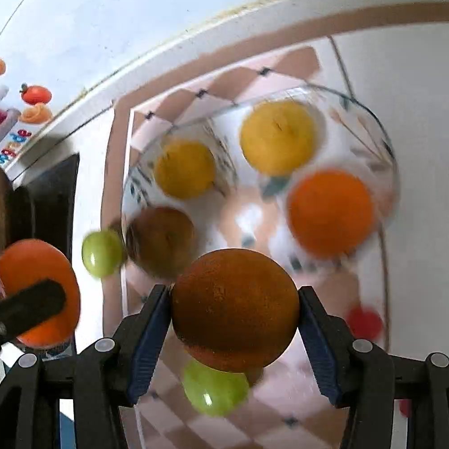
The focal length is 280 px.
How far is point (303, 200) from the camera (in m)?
0.183
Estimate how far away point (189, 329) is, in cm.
10.2
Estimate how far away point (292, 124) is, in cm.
18.8
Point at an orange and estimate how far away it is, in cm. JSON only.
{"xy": [235, 304], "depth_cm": 9.7}
